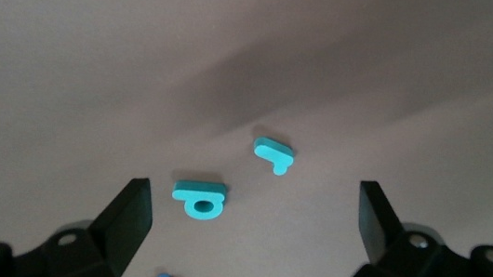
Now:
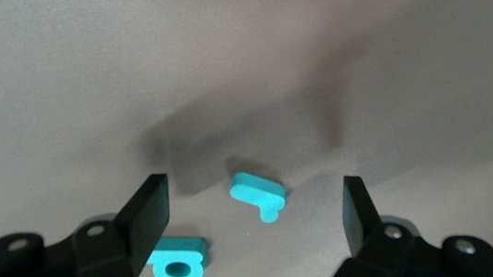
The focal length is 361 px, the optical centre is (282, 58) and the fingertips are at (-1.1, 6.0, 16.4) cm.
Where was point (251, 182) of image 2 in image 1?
[268, 144]
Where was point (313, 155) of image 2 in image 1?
[318, 126]
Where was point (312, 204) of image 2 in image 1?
[312, 163]
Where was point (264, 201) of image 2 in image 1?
[277, 158]
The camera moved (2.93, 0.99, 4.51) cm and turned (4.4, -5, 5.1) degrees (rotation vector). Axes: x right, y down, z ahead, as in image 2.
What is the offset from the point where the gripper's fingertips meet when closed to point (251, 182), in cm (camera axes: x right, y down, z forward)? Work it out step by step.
Same point in image 1: (268, 144)
Lens distortion: small
Corrected for the turn = (268, 144) rotated by (-4.4, 5, -5.1) degrees = (309, 174)
Parallax in x = 309 − 251 = 58 px
Pixels from centre = 309 − 282 = 27 px
Depth = (focal length × move right − pixels from centre × move ahead) ÷ parallax = (361 × 2.93 − 27 × 4.51) ÷ 58 = (1057.73 − 121.77) ÷ 58 = 935.96 ÷ 58 = 16.1 cm
Right of the camera = (x − centre x) × depth ÷ focal length = (251 − 282) × 16.1 ÷ 361 = -1.4 cm
Down from the camera = (y − centre y) × depth ÷ focal length = (182 − 58) × 16.1 ÷ 361 = 5.5 cm
Offset = (right, down, depth) − fingertips = (-1.4, 5.5, 16.1) − (-1.1, 6.0, 16.4) = (-0.3, -0.5, -0.3) cm
Is that point where the fingertips would close? yes
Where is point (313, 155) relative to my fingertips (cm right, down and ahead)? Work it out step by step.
Same point in image 1: (318, 126)
Lens distortion: small
Corrected for the turn = (318, 126) rotated by (-4.4, 5, -5.1) degrees = (358, 151)
Parallax in x = 358 − 313 = 45 px
Pixels from centre = 358 − 282 = 76 px
Depth = (focal length × move right − pixels from centre × move ahead) ÷ parallax = (361 × 2.93 − 76 × 4.51) ÷ 45 = (1057.73 − 342.76) ÷ 45 = 714.97 ÷ 45 = 15.9 cm
Right of the camera = (x − centre x) × depth ÷ focal length = (313 − 282) × 15.9 ÷ 361 = 1.4 cm
Down from the camera = (y − centre y) × depth ÷ focal length = (155 − 58) × 15.9 ÷ 361 = 4.3 cm
Offset = (right, down, depth) − fingertips = (1.4, 4.3, 15.9) − (-1.1, 6.0, 16.4) = (2.5, -1.7, -0.5) cm
Is that point where the fingertips would close? maybe
